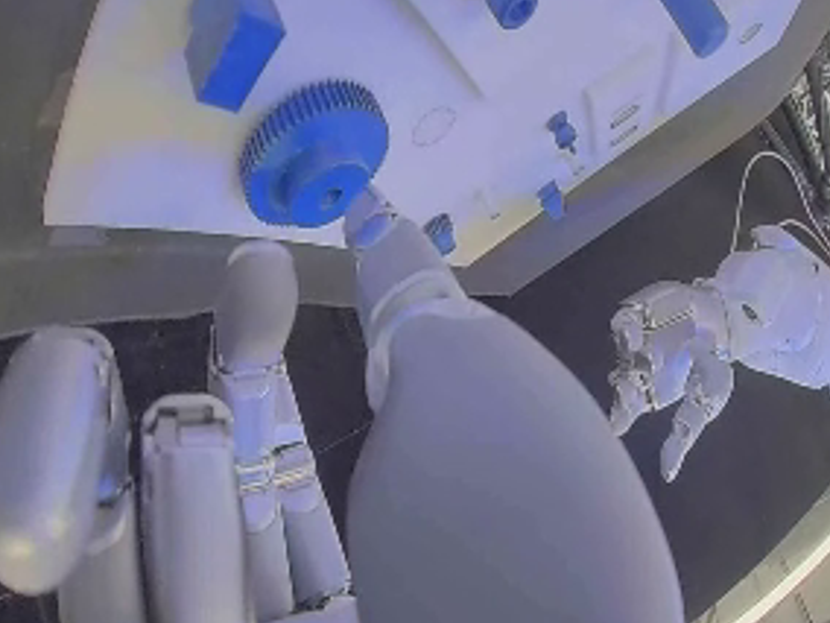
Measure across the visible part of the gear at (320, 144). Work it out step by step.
True size ≈ 5.5 cm
Edges: (260, 220), (364, 89)
Size in pixels = √((364 − 260)² + (220 − 89)²) = 167 px
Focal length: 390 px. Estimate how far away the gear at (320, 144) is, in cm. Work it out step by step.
Depth = focal length × true size ÷ size in pixels = 390 × 5.5 ÷ 167 = 12.8 cm
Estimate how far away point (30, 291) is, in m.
0.134
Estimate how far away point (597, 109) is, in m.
0.198
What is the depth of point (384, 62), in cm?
12.4
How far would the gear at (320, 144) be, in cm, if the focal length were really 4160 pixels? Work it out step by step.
Depth = focal length × true size ÷ size in pixels = 4160 × 5.5 ÷ 167 = 137.0 cm
